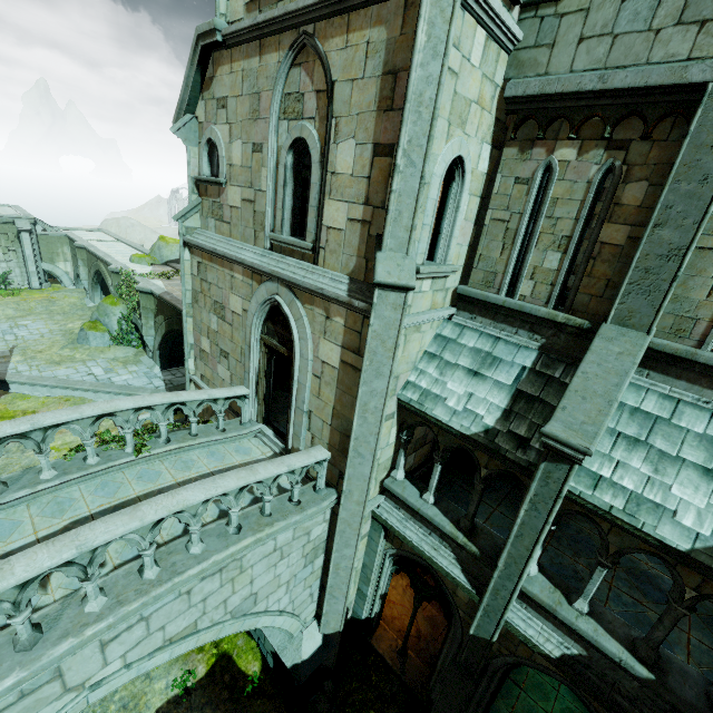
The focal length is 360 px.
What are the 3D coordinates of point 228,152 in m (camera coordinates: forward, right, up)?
(8.62, -3.09, 4.95)

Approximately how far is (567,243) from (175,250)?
90.2 feet

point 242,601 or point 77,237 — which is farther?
point 77,237

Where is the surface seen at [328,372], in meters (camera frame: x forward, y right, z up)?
(7.34, -0.58, -0.33)

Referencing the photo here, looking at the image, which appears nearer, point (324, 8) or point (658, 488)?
point (658, 488)

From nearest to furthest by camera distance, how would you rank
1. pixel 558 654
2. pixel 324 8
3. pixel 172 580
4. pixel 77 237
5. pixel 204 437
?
pixel 172 580 < pixel 324 8 < pixel 558 654 < pixel 204 437 < pixel 77 237

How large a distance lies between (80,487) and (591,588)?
30.9 feet

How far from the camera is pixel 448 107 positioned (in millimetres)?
5590

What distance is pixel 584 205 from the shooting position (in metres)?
6.05

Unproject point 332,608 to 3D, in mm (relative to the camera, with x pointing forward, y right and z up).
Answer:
(8906, -598, -6304)

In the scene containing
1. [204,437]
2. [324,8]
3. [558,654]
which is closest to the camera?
[324,8]

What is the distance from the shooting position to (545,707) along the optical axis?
10031 millimetres

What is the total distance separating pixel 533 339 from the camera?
7.04 metres

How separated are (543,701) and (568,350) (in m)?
10.6

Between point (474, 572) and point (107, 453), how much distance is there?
799 centimetres

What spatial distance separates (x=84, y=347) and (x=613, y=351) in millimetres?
27452

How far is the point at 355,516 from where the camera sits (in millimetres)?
7723

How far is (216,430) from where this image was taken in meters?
9.05

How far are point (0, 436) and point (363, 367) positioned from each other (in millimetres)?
6004

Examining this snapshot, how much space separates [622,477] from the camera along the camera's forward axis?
17.9ft

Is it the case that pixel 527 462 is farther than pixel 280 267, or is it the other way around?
pixel 280 267

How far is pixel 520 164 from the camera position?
6.63m

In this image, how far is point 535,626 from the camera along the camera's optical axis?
6695 mm
